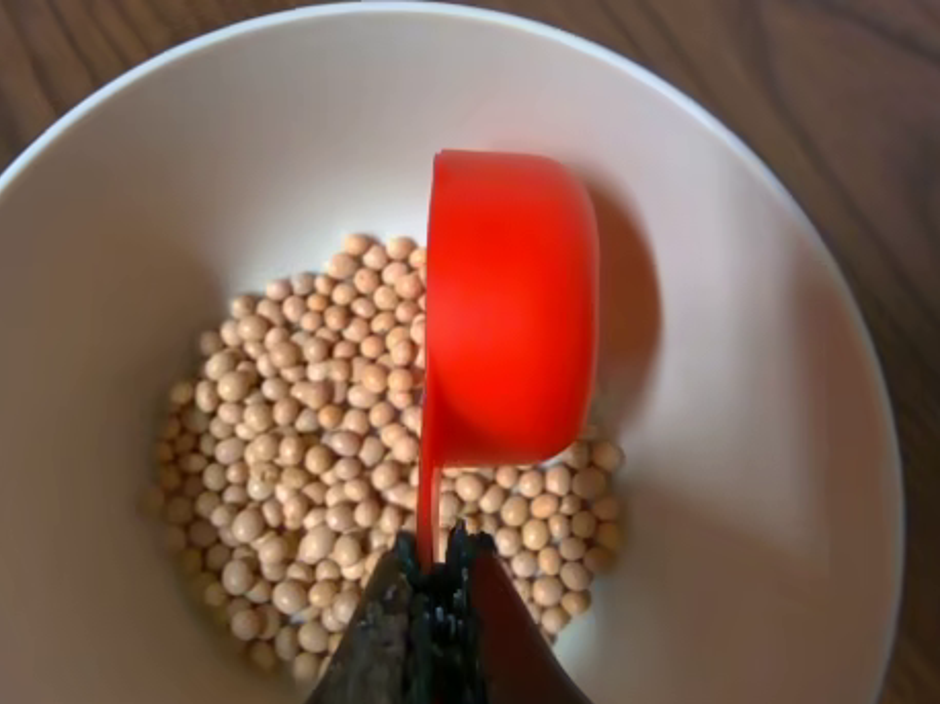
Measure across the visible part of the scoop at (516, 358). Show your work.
Physical size ~ 3.0 cm
Endpoints: (425, 355), (593, 361)
Size in pixels = sqrt((593 - 425)**2 + (361 - 355)**2) = 168 px
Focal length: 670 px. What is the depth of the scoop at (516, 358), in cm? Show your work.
Depth = focal length * physical size / size in pixels = 670 * 3.0 / 168 = 12.0 cm
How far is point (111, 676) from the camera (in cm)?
13.3
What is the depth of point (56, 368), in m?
0.14
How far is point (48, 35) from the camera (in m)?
0.24
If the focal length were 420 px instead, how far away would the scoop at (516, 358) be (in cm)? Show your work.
Depth = focal length * physical size / size in pixels = 420 * 3.0 / 168 = 7.5 cm
